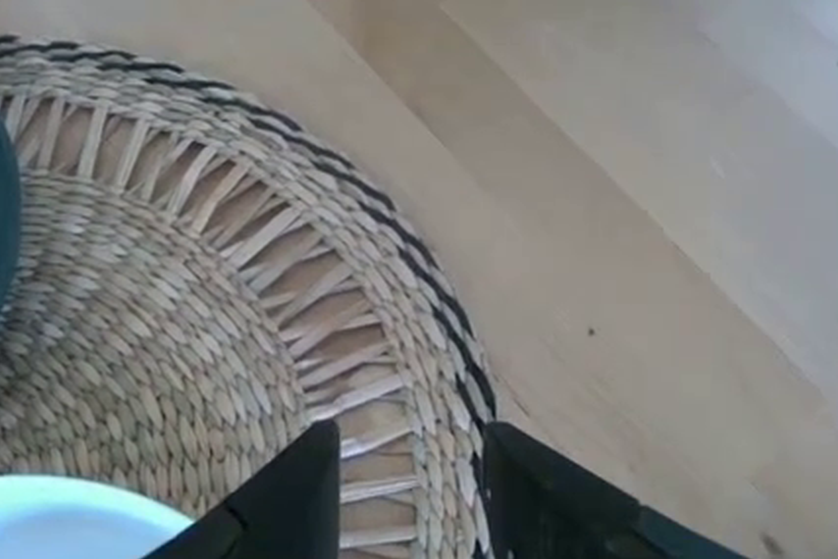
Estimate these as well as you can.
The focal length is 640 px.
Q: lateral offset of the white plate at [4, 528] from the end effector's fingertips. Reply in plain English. Maybe 11.5 centimetres to the left.
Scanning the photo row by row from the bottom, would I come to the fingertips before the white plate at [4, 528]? No.
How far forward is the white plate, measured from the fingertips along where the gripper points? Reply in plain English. Looks like 5.6 centimetres.
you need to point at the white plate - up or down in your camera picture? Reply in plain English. Camera frame says down.
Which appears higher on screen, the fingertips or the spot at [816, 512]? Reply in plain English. In the picture, the fingertips appear higher than the spot at [816, 512].
